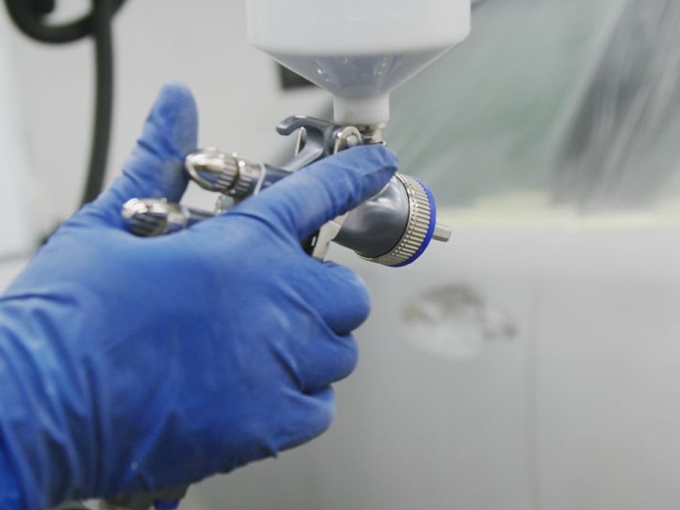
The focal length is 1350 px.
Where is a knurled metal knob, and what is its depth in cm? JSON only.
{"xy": [414, 226], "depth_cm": 58.5}
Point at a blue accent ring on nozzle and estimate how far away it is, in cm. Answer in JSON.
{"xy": [429, 226], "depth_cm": 59.0}
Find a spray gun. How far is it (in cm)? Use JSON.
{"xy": [315, 140], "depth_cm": 59.5}
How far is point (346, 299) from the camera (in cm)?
57.3
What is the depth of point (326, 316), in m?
0.571
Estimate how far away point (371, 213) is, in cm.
58.2
